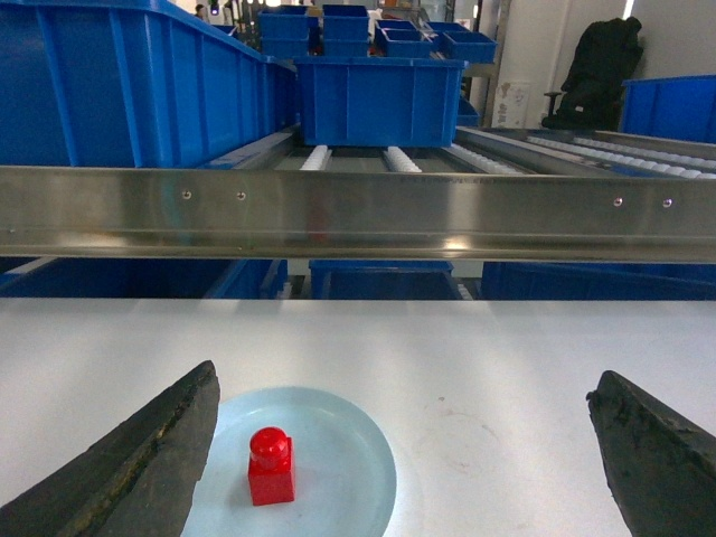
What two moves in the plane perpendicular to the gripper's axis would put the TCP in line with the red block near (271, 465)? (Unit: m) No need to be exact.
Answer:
Left 0.08 m; down 0.20 m.
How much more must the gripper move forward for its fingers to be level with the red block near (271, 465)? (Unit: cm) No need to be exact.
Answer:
13 cm.
